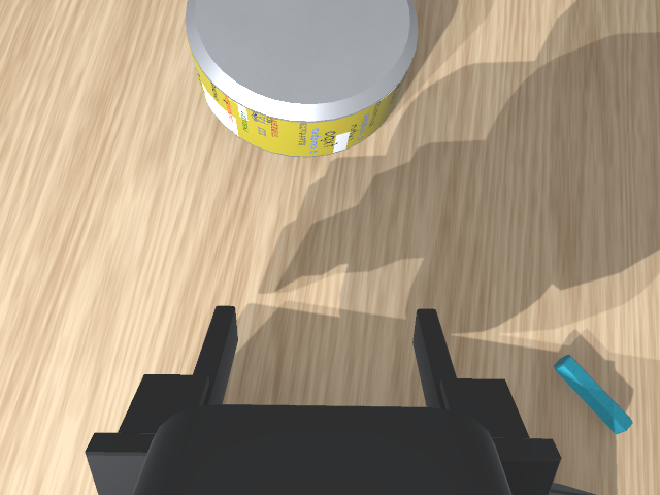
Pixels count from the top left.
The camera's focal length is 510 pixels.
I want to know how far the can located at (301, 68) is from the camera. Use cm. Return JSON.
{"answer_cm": 17.6}
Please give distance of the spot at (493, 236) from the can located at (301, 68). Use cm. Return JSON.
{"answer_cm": 9.7}
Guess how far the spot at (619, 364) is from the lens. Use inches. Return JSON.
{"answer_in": 7.5}
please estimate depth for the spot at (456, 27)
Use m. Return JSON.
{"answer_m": 0.230}
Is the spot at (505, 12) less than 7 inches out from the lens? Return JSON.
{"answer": false}
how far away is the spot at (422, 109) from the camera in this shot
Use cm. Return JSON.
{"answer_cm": 21.6}
